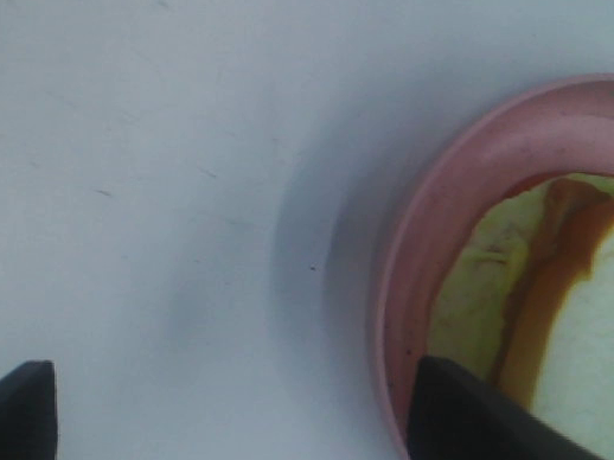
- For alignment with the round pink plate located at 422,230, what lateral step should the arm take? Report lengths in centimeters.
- Right by 8.3cm.
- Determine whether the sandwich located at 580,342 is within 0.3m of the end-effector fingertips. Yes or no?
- Yes.
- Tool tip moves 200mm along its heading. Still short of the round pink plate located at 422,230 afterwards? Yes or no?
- No.
